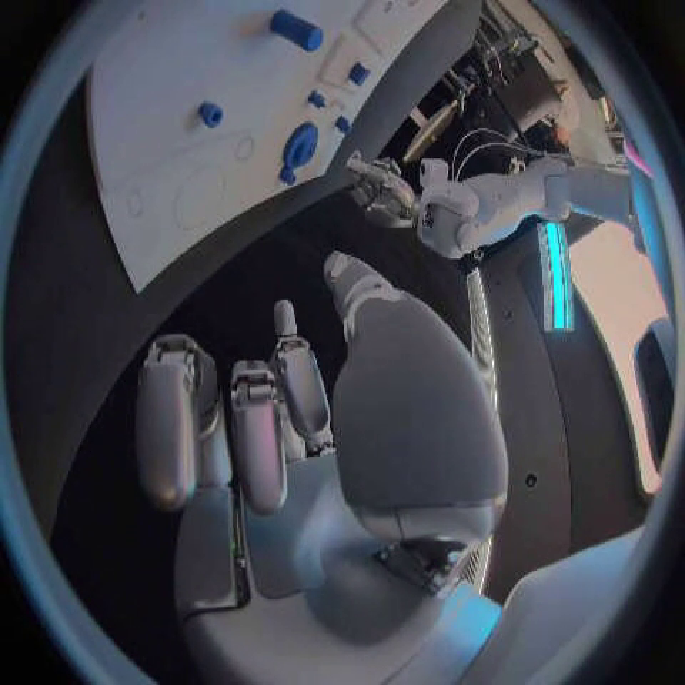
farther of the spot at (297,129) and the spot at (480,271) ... The spot at (480,271)
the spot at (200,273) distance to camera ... 25.8 cm
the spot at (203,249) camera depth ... 23.3 cm
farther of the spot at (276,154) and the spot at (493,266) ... The spot at (493,266)
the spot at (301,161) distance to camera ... 23.2 cm
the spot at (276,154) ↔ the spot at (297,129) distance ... 4.0 cm
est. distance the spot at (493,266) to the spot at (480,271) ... 21.0 cm
